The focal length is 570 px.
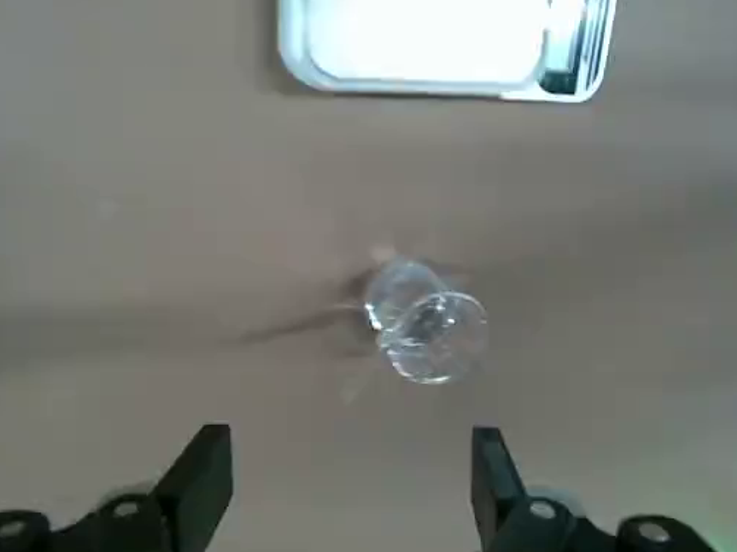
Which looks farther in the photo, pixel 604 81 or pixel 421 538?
pixel 421 538

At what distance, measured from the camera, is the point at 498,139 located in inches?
14.47

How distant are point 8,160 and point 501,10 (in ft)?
0.906

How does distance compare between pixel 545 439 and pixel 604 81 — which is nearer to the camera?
pixel 604 81

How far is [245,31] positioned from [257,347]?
0.625ft

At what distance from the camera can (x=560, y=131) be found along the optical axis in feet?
1.236

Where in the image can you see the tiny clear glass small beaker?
[424, 328]

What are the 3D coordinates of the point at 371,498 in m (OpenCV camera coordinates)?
(0.002, 0.169, 0.433)

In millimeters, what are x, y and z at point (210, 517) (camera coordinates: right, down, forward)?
(-36, 56, 132)

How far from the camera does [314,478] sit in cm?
41.4

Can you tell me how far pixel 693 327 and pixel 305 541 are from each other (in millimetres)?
357

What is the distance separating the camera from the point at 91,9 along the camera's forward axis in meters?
0.287

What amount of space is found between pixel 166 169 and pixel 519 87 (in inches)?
8.18

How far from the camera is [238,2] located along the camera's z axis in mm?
303

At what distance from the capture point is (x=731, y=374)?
497 millimetres

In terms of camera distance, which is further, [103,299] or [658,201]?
[658,201]

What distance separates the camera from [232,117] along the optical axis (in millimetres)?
321

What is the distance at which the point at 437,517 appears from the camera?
1.499ft
